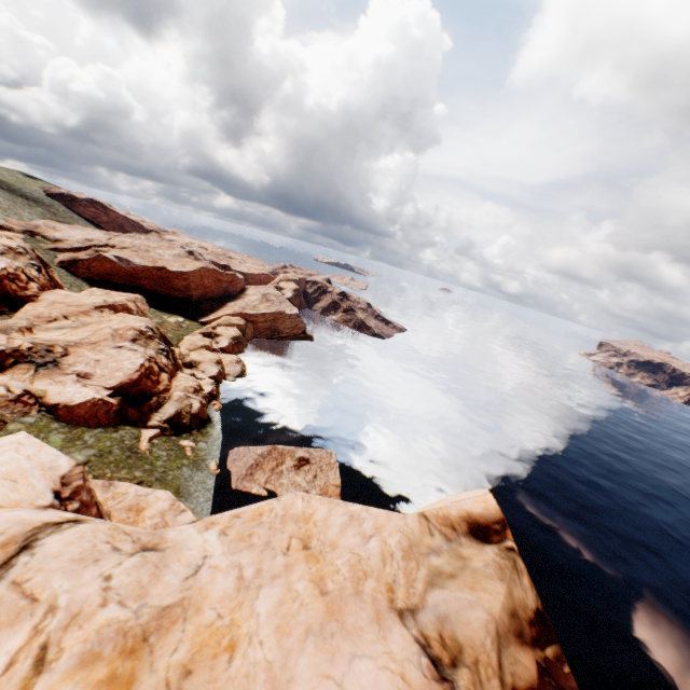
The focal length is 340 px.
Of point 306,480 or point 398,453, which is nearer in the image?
point 306,480

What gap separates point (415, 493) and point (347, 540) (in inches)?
1459

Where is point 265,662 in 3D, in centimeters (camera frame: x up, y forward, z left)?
(-648, 704, 162)

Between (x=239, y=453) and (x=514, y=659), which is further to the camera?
(x=239, y=453)

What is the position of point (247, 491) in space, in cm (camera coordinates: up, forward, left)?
(-1571, 3709, 1049)

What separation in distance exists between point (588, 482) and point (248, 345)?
225 ft

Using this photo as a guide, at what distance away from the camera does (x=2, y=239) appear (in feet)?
171

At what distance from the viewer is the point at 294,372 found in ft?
225

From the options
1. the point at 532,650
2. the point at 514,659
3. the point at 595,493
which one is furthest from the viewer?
the point at 595,493

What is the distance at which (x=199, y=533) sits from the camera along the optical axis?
9844 mm

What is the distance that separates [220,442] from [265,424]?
25.0 ft

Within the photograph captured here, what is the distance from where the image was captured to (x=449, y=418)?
222ft

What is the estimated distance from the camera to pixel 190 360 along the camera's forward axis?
5391 centimetres

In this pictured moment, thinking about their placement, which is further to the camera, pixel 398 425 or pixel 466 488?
pixel 398 425

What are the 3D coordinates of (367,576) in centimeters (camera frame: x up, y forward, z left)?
(-650, 970, -62)

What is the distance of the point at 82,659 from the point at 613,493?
244ft

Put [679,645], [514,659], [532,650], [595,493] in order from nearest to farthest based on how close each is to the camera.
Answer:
[514,659] → [532,650] → [679,645] → [595,493]

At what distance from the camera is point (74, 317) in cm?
4941

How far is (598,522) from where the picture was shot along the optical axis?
161 ft

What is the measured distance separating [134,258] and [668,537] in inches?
4106

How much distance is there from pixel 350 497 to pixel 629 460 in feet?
220

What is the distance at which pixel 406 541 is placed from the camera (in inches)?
439

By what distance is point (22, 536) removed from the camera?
745 centimetres
